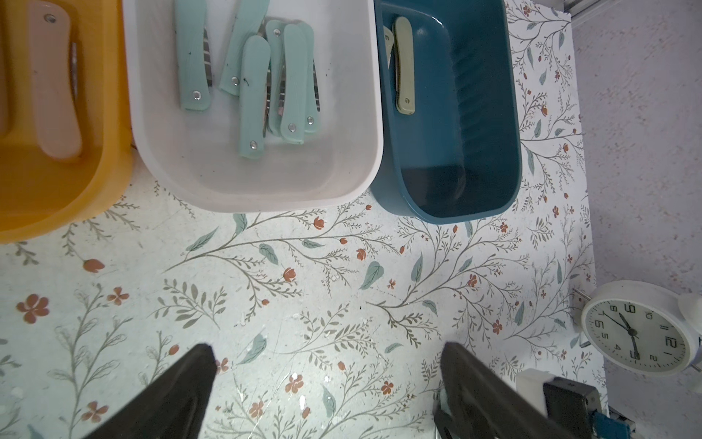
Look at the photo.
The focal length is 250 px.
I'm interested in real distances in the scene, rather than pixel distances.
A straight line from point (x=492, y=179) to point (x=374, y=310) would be 0.203 meters long.
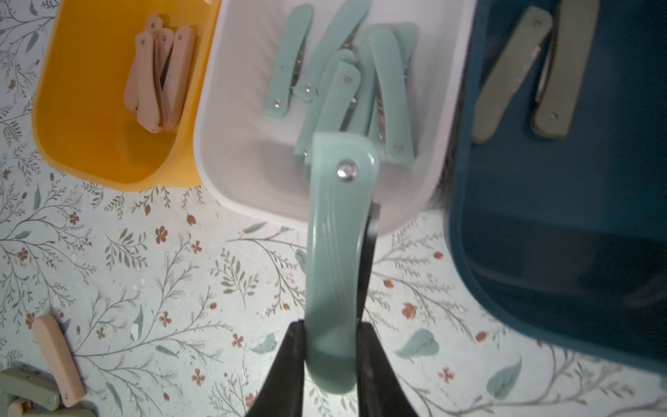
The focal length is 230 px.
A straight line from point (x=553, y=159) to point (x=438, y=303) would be 0.129 meters long.
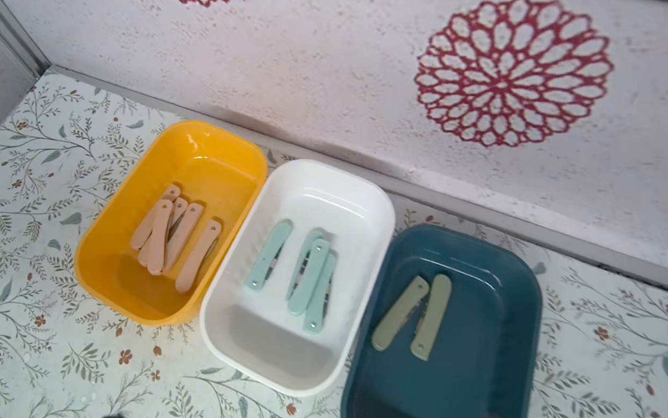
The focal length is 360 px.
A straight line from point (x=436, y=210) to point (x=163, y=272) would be 0.378 meters long.
